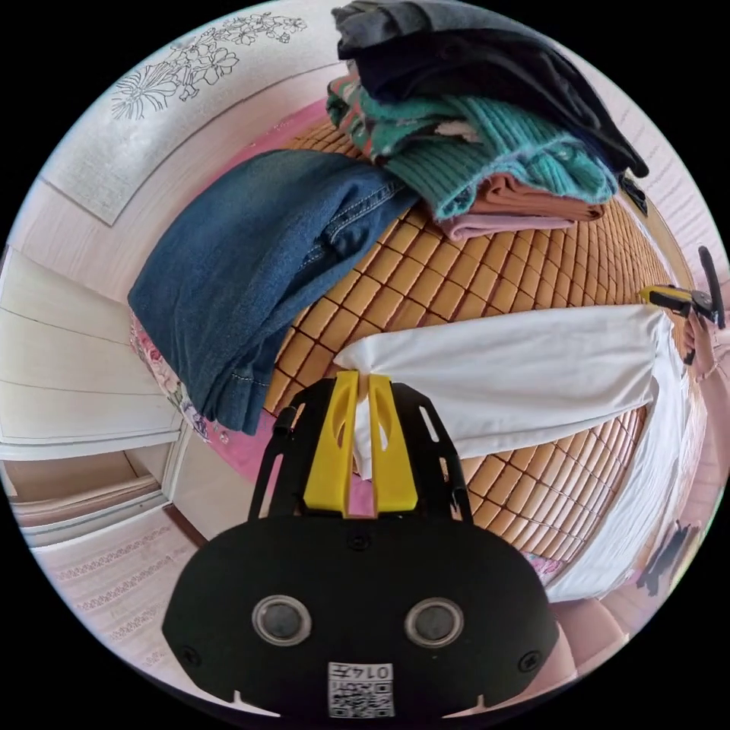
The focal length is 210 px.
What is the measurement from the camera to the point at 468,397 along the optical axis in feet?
0.609

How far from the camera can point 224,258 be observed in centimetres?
17.5

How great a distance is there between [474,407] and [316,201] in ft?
0.742

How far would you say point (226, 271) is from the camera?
17.3cm

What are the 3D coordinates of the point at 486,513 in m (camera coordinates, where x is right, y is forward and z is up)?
(0.128, 0.178, -0.151)

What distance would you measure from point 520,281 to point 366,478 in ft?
0.911

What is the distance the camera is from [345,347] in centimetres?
20.5

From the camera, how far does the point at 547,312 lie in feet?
0.613

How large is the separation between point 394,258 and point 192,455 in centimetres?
119.8

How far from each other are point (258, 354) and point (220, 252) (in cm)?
13.0

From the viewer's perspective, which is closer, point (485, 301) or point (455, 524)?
point (455, 524)

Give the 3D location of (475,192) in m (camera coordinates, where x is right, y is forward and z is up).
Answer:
(0.092, 0.129, 0.151)

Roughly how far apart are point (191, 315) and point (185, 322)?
11 millimetres

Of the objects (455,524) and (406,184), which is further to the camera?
(406,184)

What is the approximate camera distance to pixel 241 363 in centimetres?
16.6

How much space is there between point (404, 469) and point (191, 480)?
50.29 inches

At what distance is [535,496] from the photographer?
0.573ft

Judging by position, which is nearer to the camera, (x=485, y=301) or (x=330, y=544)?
(x=330, y=544)

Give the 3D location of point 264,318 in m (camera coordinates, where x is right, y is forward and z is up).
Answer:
(-0.082, 0.156, 0.042)

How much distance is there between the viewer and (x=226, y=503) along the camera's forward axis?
2.527 feet

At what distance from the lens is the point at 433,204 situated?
14.5 centimetres
